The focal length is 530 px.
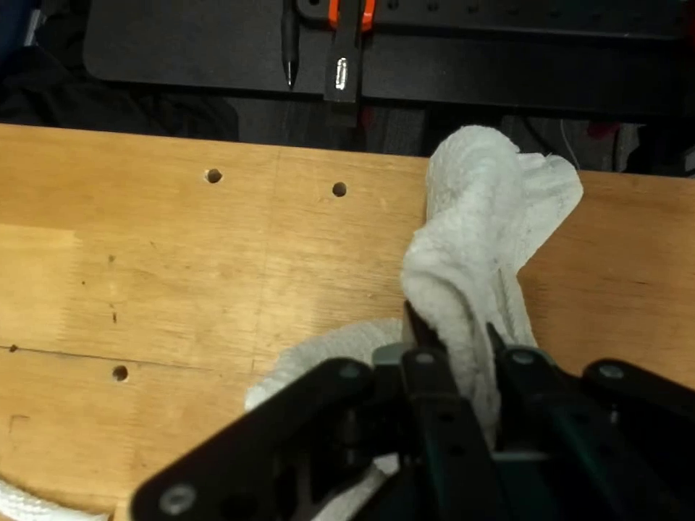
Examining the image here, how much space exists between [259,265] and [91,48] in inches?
7.83

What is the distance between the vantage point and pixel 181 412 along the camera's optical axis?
1.035 ft

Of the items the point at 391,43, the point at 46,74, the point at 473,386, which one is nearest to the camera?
the point at 473,386

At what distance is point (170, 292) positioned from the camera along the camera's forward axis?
0.328 meters

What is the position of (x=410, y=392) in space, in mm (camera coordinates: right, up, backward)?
(13, -27, -108)

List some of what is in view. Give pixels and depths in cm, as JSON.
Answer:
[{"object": "soft white-grey cloth towel", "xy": [468, 239], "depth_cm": 15.3}]

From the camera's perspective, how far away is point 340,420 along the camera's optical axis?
11.2 centimetres

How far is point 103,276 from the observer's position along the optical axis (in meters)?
0.333

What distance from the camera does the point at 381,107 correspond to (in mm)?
355

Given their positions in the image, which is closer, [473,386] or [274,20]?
[473,386]

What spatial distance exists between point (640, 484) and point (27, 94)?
4.762 feet

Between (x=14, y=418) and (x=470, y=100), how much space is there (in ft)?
1.129

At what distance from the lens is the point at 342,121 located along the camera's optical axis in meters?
0.326

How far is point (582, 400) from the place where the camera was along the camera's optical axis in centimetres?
10.2

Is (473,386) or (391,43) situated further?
(391,43)

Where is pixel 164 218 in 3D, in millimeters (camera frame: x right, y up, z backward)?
(-116, 26, -337)

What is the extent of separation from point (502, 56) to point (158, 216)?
24.2 cm

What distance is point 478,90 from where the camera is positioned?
340 mm
